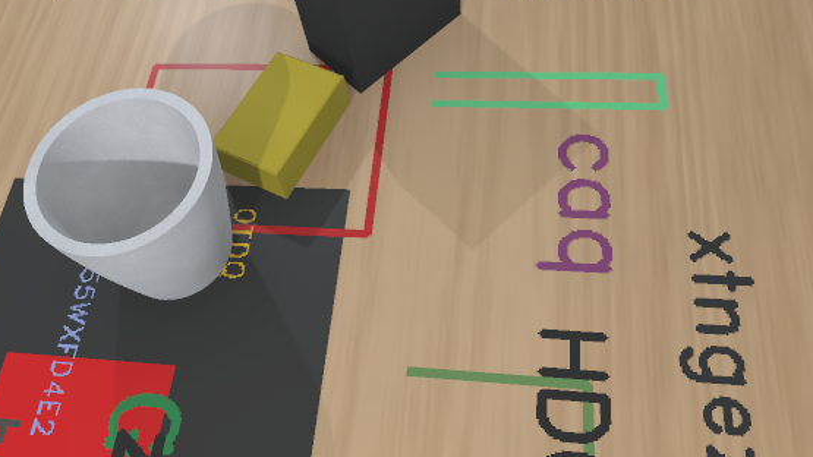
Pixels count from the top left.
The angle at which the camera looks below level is 62 degrees.
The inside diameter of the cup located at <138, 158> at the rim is 5.9 cm.
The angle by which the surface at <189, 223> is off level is 86 degrees.
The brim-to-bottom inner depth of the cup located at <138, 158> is 6.0 cm.
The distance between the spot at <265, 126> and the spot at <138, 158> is 5.2 cm.
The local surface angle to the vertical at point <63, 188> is 8 degrees.
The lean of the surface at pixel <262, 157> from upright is 89 degrees.
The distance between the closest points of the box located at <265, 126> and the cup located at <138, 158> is 1.0 cm.
